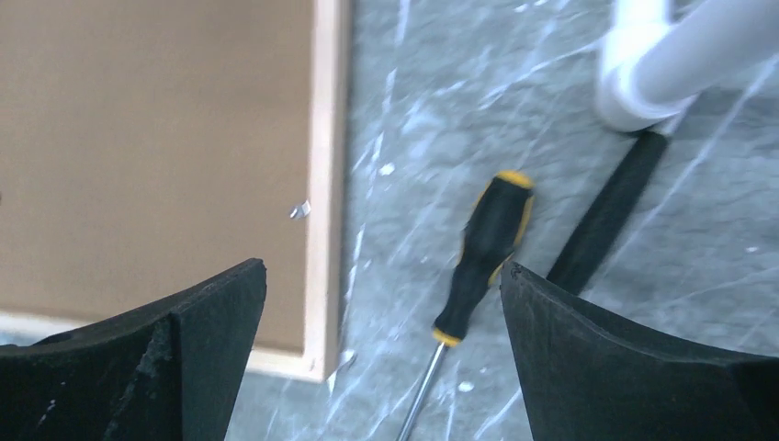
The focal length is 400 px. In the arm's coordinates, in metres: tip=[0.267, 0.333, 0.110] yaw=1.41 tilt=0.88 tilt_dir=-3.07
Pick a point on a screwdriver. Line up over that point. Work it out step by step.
Screwdriver: pixel (496, 224)
Going straight down, the gripper lands at: (431, 245)
Error right in the picture ≈ 0.039 m
Error up in the picture ≈ 0.014 m
Picture right, in the arm's axes = (cos(yaw), sin(yaw)) = (cos(1.41), sin(1.41)) = (0.160, 0.987)
Picture up, in the arm's axes = (-sin(yaw), cos(yaw)) = (-0.987, 0.160)
Move = error right × picture right + error up × picture up = 0.039 × (0.160, 0.987) + 0.014 × (-0.987, 0.160) = (-0.008, 0.041) m
Target = tip + move = (0.267, 0.333) + (-0.008, 0.041) = (0.259, 0.374) m
Distance to move = √((-0.008)² + 0.041²) = 0.042 m
Lined up before the move (within 0.02 m)? 0.042 ≥ 0.02, so no
